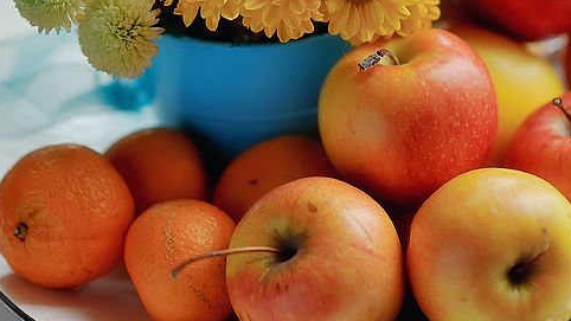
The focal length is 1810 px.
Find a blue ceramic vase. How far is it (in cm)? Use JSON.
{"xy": [242, 87], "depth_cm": 78.0}
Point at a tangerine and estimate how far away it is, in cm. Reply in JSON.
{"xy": [62, 216], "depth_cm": 74.2}
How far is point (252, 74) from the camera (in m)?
0.77
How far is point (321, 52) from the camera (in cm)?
77.9
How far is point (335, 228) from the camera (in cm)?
69.7
